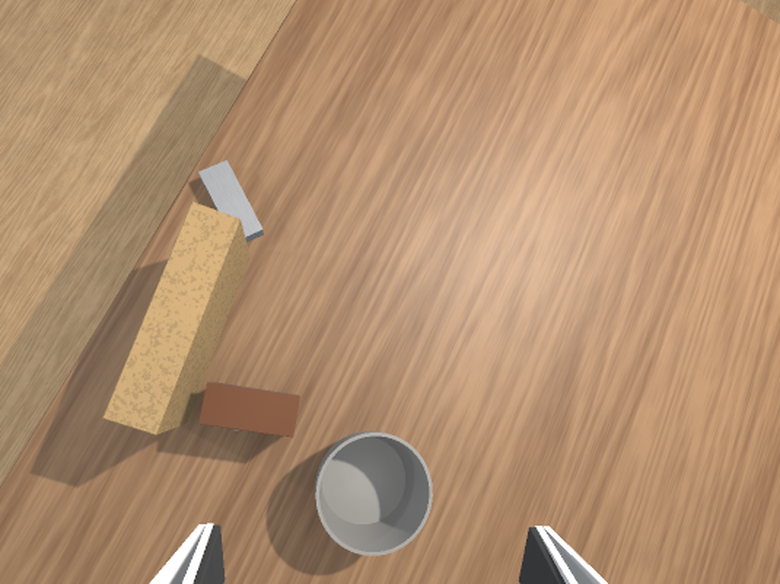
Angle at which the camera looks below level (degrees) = 72
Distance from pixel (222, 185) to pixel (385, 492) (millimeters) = 345
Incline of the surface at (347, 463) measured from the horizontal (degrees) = 0
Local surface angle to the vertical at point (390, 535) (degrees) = 5
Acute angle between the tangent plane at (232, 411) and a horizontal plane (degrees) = 0
